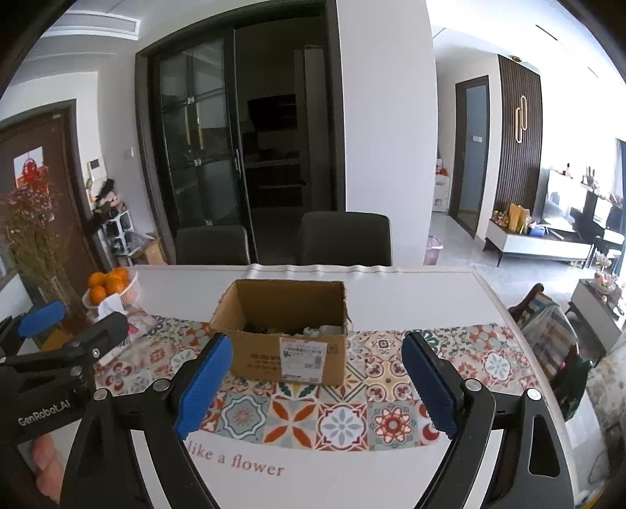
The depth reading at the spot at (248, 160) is 11 feet.
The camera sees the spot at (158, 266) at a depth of 3 feet.
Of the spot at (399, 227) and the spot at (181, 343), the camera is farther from the spot at (399, 227).
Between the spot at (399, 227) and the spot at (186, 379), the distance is 6 feet.
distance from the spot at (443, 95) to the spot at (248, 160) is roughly 11 feet
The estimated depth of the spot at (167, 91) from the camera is 4 feet.
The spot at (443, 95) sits 8 feet from the camera.
